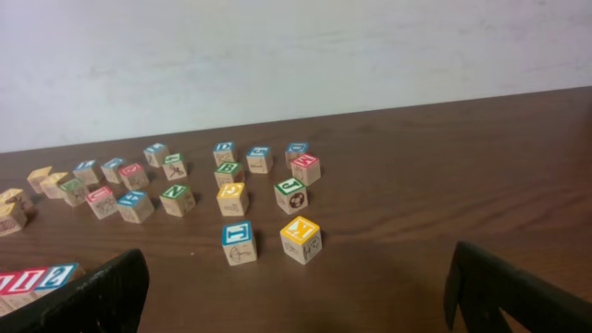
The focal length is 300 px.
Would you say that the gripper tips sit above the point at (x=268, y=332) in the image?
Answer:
yes
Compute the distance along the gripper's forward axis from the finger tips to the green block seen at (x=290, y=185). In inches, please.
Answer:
around 10.0 inches
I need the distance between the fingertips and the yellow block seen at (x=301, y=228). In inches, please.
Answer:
around 8.3 inches
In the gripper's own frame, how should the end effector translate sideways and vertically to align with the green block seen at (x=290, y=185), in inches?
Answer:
left 0.2 inches, down 4.1 inches
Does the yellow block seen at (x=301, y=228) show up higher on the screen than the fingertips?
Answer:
yes
